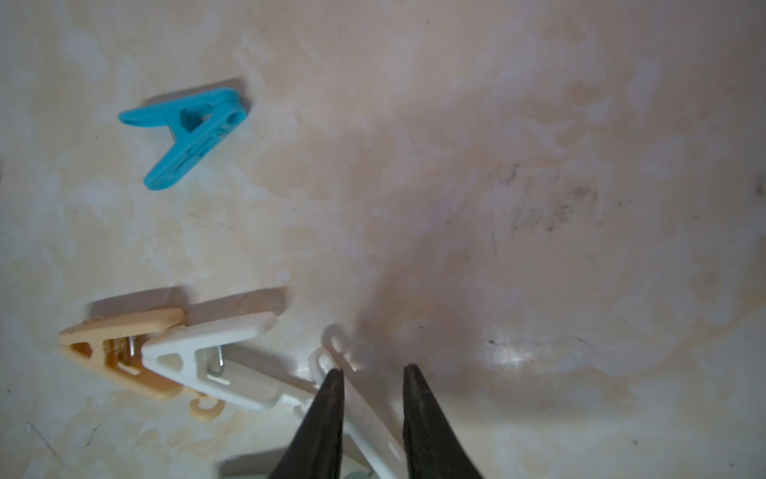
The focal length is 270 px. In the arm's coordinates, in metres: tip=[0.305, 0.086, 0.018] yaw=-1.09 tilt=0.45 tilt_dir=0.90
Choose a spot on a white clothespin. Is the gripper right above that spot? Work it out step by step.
White clothespin: at (367, 418)
Going straight down, the gripper lands at: (383, 368)
Error right in the picture: about -0.004 m
Error up in the picture: about -0.015 m
Picture right, in the arm's axes = (cos(yaw), sin(yaw)) = (cos(-1.09), sin(-1.09)) = (0.462, -0.887)
Picture up, in the arm's axes = (-sin(yaw), cos(yaw)) = (0.887, 0.462)
Move = error right * picture right + error up * picture up = -0.004 * (0.462, -0.887) + (-0.015) * (0.887, 0.462) = (-0.015, -0.003) m
Target = tip + move = (0.305, 0.086) + (-0.015, -0.003) = (0.290, 0.083) m
Distance to move = sqrt((-0.015)^2 + (-0.003)^2) = 0.015 m
Lined up (within 0.02 m)? 0.015 < 0.02, so yes
